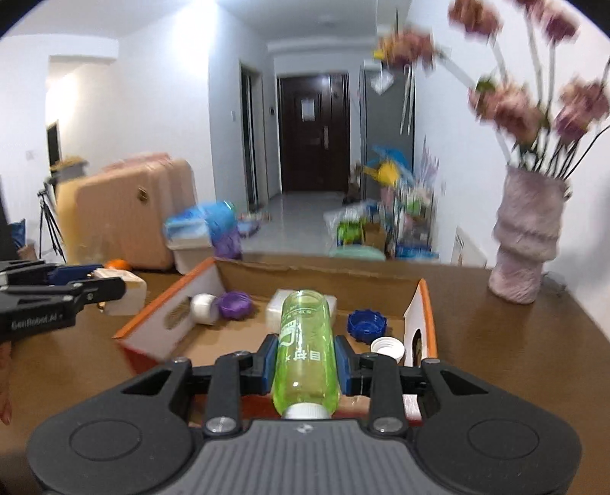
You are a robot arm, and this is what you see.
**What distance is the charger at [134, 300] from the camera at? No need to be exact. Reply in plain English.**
Maybe 0.2 meters.

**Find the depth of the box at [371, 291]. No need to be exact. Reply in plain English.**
Estimated at 0.4 meters.

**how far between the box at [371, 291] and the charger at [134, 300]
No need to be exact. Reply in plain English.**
~0.3 meters

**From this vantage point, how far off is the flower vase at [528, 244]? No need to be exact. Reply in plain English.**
0.4 meters.

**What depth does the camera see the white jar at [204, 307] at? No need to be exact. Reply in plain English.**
0.4 meters from the camera.

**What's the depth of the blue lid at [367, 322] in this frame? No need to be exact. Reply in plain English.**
That's 0.4 meters.

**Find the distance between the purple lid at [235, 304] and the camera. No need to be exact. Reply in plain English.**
It's about 0.4 meters away.

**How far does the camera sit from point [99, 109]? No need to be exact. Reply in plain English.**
Its depth is about 2.4 meters.

